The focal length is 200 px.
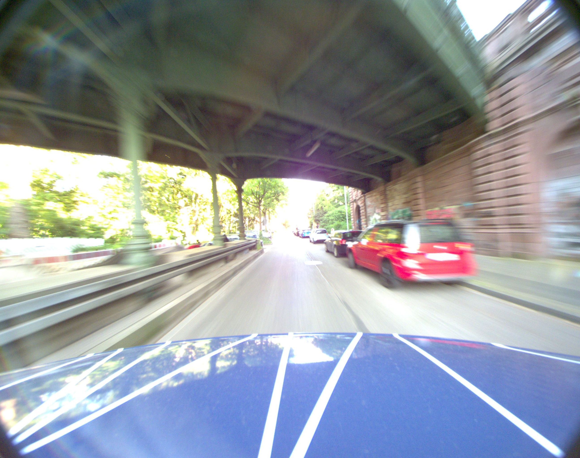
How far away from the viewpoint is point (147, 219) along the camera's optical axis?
74.5 feet

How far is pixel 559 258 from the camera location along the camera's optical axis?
5902mm

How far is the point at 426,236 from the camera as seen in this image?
4.44m

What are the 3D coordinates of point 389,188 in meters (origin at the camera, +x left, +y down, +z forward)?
(-7.12, -3.08, 14.69)

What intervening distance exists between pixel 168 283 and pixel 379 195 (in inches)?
634

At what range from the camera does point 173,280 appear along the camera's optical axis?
408cm

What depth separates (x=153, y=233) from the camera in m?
21.9

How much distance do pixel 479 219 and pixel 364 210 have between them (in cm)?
1205

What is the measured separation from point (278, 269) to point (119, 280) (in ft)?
19.8

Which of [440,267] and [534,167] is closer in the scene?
[440,267]

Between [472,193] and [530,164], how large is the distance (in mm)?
2043

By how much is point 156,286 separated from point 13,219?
1538cm

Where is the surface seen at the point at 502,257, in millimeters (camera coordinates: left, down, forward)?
(-7104, 865, 6841)

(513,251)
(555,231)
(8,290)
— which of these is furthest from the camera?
(513,251)

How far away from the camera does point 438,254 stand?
4.23 meters

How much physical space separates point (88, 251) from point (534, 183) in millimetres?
21548

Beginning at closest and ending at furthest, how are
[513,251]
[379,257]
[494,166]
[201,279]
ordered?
[379,257]
[201,279]
[513,251]
[494,166]

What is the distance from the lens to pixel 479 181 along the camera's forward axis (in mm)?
7535

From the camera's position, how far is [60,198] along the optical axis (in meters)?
27.3

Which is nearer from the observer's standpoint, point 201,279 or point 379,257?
point 379,257

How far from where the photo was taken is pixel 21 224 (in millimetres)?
11581

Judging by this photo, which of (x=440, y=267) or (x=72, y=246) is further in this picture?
(x=72, y=246)

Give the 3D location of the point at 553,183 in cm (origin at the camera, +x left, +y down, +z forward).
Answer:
(-764, -139, 593)
